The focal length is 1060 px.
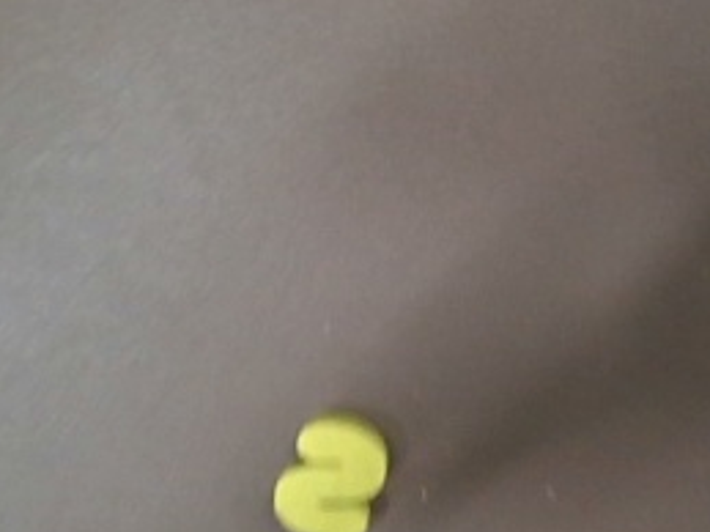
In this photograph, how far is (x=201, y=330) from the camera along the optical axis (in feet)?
0.723

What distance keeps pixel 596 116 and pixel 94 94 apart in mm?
97

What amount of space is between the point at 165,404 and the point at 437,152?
0.247 ft

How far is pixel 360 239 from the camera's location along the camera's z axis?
215 mm

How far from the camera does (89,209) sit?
0.219m

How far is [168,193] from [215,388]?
40mm

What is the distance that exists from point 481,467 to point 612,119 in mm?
76

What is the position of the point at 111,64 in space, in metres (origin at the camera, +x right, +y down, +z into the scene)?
(-0.046, -0.039, 0.215)

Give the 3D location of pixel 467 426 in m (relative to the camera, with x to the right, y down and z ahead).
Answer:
(0.023, 0.033, 0.218)

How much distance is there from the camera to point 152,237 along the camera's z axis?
0.219 meters

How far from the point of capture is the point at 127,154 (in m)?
0.217

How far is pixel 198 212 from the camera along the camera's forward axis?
0.217 metres

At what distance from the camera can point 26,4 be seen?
215 mm

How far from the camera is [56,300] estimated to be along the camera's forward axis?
0.223m

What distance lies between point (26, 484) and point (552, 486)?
0.108 m

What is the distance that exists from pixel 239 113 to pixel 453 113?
4.2 centimetres

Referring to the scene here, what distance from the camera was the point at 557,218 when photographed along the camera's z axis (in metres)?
0.210

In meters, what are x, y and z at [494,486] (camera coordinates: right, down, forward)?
(0.029, 0.046, 0.219)
